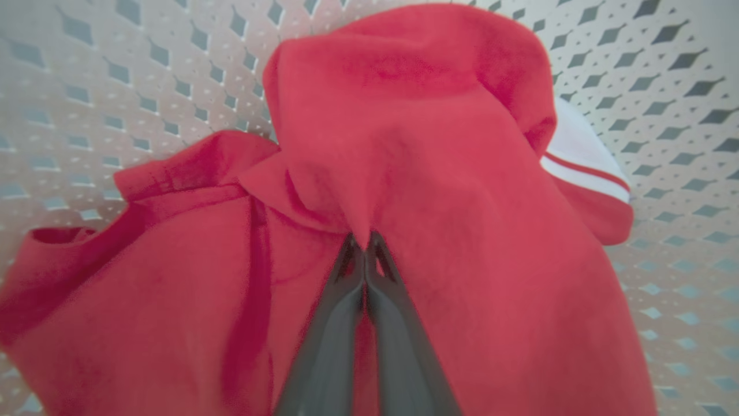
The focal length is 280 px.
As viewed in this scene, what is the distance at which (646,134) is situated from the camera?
10.2 cm

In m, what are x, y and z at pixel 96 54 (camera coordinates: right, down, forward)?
(-0.072, -0.039, 0.071)

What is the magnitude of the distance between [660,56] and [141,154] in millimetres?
196

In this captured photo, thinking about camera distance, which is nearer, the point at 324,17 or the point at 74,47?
the point at 74,47

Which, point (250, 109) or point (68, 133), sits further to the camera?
point (250, 109)

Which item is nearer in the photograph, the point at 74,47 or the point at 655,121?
the point at 74,47

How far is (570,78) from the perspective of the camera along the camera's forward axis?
0.369 ft

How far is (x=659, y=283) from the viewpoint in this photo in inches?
4.53

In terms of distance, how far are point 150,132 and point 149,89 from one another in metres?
0.023

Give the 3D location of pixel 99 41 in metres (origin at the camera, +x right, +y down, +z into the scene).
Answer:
(-0.070, -0.041, 0.069)

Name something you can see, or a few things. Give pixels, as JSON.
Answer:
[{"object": "clothing", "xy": [450, 174]}]

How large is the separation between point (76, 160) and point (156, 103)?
0.121ft

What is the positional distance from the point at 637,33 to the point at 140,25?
152mm

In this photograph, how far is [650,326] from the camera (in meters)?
0.119

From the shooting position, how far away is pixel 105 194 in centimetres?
12.2

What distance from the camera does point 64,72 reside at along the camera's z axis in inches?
2.76

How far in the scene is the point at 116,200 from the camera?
0.419ft

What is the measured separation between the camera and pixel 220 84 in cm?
10.5
